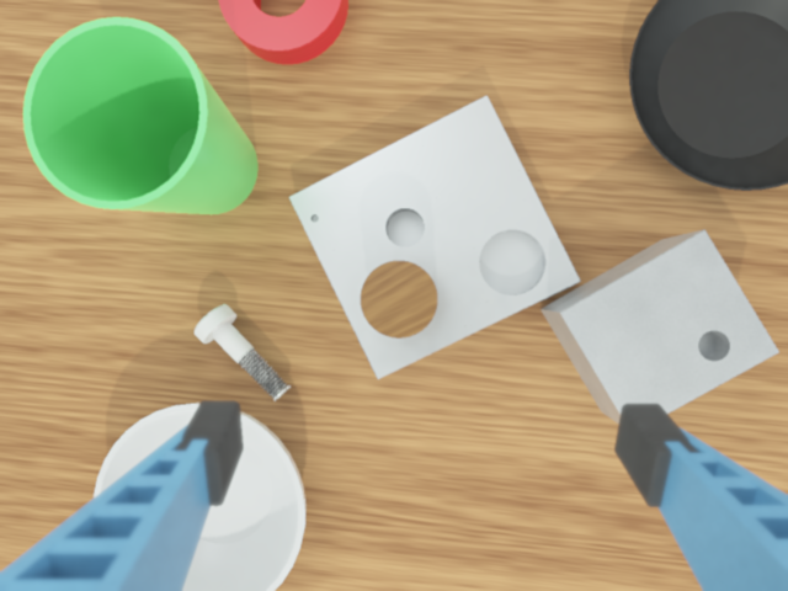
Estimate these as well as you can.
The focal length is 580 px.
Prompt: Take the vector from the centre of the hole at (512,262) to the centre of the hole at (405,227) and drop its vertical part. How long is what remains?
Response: 58 mm

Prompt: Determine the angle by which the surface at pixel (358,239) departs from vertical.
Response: 90 degrees

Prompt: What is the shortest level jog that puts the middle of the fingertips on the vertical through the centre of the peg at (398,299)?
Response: 29 mm

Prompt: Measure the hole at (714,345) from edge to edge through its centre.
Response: 14 mm

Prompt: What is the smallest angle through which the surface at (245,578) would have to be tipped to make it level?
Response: 55 degrees

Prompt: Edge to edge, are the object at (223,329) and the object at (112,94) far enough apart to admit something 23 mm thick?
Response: yes

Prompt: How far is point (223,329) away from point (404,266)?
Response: 111 mm

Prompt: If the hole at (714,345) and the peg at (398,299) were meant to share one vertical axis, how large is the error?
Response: 142 mm

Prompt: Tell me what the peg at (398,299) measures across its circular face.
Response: 35 mm

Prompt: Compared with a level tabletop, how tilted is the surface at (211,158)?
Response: 83 degrees

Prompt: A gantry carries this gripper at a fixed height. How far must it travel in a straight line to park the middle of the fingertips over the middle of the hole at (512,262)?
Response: 58 mm

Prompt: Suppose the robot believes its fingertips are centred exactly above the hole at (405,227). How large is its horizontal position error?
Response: 62 mm

